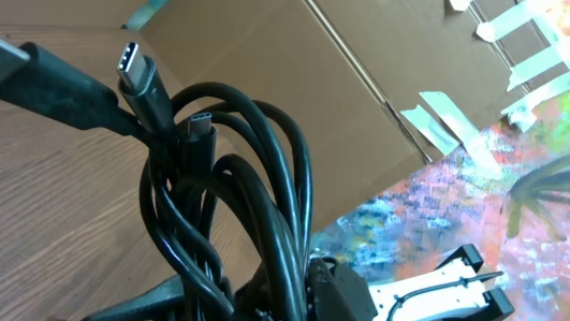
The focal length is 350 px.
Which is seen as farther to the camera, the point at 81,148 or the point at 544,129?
the point at 544,129

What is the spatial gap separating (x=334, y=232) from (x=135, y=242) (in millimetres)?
673

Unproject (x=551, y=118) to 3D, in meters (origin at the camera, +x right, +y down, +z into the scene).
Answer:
(0.703, -0.110, 0.878)

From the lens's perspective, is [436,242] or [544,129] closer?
[544,129]

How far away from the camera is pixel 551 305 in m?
1.064

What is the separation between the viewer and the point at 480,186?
980 mm

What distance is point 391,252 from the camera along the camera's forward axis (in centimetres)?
111.1

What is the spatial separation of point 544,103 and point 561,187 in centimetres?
25.2

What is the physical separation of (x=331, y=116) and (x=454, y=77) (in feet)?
1.120

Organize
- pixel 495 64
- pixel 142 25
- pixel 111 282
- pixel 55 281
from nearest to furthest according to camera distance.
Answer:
pixel 55 281, pixel 111 282, pixel 495 64, pixel 142 25

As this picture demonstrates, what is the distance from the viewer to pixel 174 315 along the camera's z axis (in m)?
0.284

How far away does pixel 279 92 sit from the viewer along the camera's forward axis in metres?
0.996

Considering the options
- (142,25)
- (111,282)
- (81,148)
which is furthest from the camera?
(142,25)

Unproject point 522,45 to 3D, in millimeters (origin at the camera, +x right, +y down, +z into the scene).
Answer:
(594, -287, 831)

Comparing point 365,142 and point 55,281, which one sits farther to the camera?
point 365,142

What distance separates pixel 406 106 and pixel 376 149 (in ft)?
0.483

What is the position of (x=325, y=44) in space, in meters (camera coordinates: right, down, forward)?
(0.110, -0.312, 0.925)

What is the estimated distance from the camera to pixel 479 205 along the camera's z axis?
99.9 cm

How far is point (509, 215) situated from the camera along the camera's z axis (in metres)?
0.992

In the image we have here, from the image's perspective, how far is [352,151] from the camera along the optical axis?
3.320ft

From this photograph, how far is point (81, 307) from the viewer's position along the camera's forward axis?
48.0cm

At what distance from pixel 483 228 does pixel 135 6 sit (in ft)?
3.805

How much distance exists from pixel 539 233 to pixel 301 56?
2.840ft
